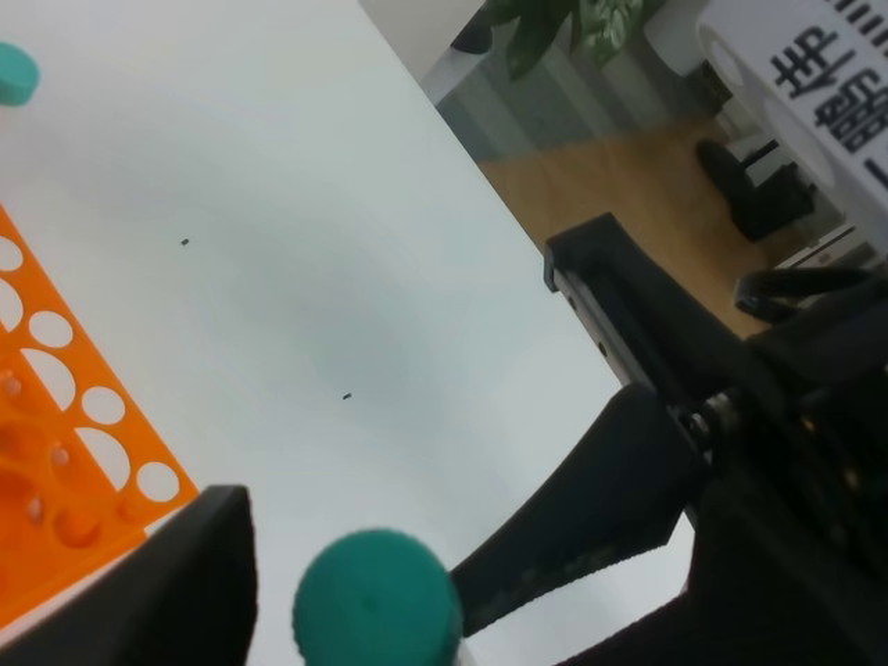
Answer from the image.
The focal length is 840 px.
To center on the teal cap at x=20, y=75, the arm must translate left.
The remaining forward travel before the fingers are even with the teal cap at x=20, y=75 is 202 mm.
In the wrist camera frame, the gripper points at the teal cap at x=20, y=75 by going up.
